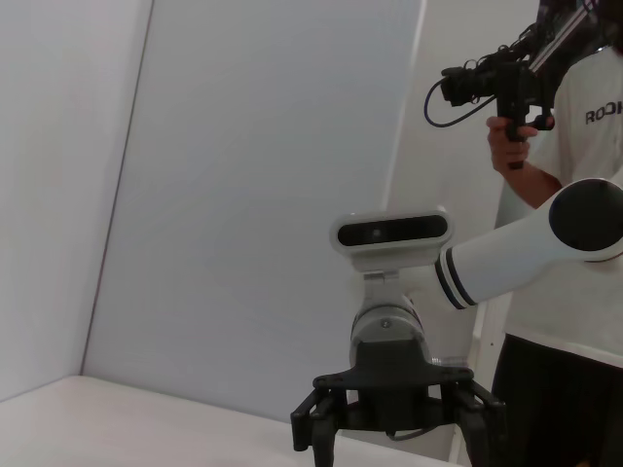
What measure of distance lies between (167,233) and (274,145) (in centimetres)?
20.4

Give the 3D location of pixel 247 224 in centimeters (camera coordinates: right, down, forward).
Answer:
(-8.4, -1.7, 86.0)

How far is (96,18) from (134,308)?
0.40 m

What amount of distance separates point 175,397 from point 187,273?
0.592 ft

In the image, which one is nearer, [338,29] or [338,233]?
[338,233]

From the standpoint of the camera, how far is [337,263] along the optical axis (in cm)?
84.9

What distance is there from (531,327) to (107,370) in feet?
2.23

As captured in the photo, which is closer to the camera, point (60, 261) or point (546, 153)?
point (60, 261)

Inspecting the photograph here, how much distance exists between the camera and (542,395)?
101.1 centimetres

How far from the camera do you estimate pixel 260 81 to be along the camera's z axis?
855mm

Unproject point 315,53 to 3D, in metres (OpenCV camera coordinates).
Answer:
(0.015, -0.260, 0.847)

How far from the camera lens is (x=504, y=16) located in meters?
1.89

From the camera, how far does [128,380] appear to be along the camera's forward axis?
0.88 m

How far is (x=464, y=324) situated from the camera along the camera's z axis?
200.1cm

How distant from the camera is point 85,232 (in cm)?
82.0

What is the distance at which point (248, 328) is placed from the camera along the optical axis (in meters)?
0.86

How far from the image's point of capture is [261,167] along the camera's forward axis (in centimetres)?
85.6

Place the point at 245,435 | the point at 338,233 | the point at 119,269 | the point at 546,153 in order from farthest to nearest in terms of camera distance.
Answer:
the point at 546,153, the point at 119,269, the point at 245,435, the point at 338,233

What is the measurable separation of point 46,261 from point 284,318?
0.33m

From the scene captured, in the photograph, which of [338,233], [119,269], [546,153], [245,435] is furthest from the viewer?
[546,153]

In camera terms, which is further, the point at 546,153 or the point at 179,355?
the point at 546,153

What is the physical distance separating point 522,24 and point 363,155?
132.1 cm

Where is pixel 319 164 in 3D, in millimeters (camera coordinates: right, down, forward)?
(21, -102, 847)
